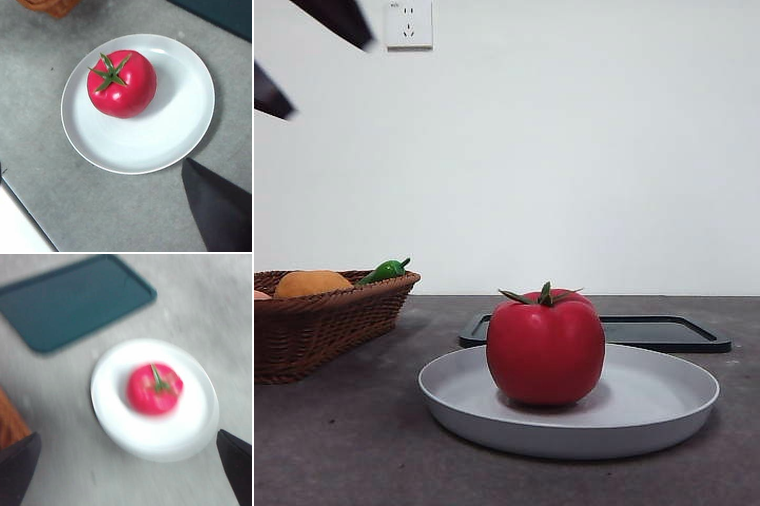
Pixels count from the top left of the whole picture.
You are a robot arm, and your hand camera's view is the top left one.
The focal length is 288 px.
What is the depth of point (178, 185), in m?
0.311
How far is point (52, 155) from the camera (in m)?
0.373
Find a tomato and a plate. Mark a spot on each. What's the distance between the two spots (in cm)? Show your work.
Tomato: pixel (122, 82), depth ≈ 30.8 cm
Plate: pixel (163, 131), depth ≈ 33.7 cm
Gap across the image ≈ 7.6 cm
Depth gap = 33.7 - 30.8 = 2.9 cm
Straight-line distance = √(gap across the image² + depth gap²) = √(7.6² + 2.9²) = 8.1 cm
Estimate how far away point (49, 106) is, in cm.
40.6
